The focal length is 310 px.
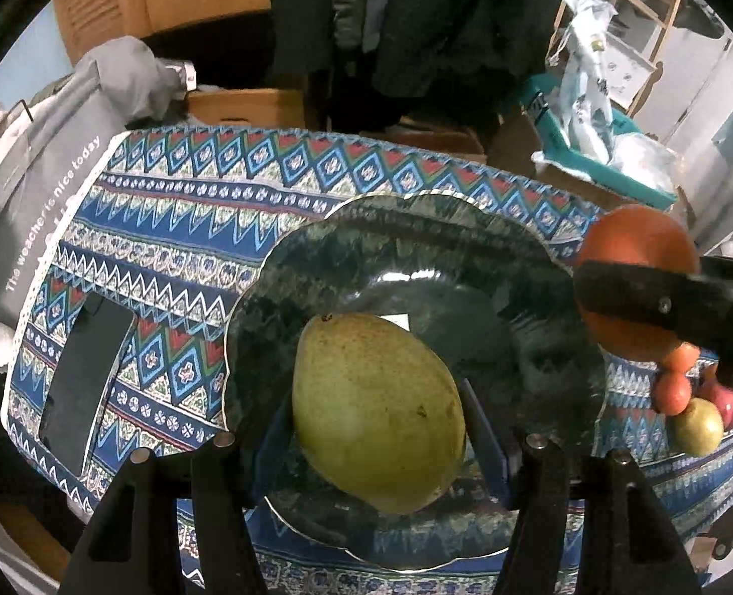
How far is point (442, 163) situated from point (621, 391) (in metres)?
0.267

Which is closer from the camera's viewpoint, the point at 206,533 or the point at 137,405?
the point at 206,533

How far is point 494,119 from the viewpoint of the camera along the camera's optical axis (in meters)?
0.549

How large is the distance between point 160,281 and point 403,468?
24.5cm

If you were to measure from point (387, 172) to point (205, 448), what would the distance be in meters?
0.253

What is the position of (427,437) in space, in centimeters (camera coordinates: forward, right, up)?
(8.0, 1.7, -4.0)

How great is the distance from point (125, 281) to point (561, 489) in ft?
1.034

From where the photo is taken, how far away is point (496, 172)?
26.6 centimetres

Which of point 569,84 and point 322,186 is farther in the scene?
point 569,84

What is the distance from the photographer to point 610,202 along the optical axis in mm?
415

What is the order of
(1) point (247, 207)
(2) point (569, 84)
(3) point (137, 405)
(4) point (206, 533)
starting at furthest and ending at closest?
(2) point (569, 84), (1) point (247, 207), (3) point (137, 405), (4) point (206, 533)

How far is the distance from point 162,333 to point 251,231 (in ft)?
0.374

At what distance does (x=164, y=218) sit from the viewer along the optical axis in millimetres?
241

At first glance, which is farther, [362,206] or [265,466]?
[362,206]

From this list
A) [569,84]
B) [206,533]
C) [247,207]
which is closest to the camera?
[206,533]

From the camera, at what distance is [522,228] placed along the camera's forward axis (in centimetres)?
19.7

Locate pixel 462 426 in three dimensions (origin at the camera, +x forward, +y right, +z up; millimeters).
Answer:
(90, 31, -42)

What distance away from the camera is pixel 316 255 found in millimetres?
234

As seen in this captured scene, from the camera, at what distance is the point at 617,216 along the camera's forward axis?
0.086 metres

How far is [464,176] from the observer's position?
26.3 centimetres

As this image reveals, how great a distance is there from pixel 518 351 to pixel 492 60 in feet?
1.629

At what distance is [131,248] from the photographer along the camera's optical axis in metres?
0.225

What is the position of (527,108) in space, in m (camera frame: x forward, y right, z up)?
(0.424, 0.287, 0.345)
